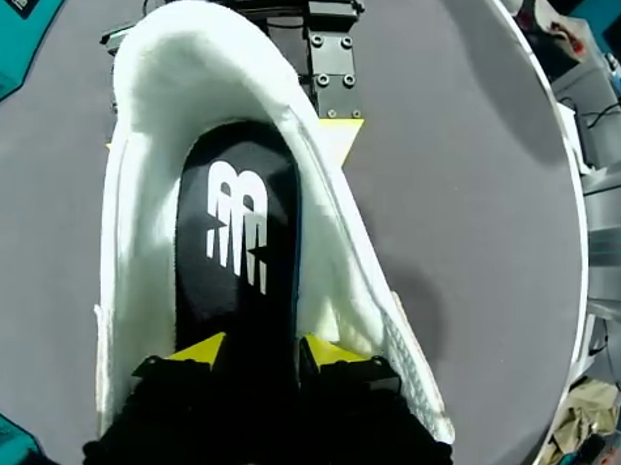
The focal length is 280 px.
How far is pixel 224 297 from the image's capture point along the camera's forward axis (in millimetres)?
121

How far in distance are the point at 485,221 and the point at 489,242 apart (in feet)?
0.05

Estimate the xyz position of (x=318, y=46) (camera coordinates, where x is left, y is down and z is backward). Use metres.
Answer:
(-0.006, -0.085, -0.106)

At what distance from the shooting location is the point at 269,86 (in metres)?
0.07

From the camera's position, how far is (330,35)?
10.6 centimetres

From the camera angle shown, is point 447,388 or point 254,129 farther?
point 447,388

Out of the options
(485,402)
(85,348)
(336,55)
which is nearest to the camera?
(336,55)

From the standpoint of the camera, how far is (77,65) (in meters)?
0.15

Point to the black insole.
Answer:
(234, 237)

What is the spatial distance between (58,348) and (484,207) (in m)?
0.35

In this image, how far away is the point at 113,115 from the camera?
15.4 centimetres

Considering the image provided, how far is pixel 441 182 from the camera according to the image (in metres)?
0.18

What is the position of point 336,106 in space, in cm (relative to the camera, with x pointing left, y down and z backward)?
(-1.2, -5.4, -11.0)

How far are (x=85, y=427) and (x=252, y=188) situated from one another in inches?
9.77

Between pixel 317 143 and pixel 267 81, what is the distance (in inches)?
0.88

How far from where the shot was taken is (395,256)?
16.8 cm

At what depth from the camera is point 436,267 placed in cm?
17.0

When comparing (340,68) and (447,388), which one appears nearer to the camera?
(340,68)
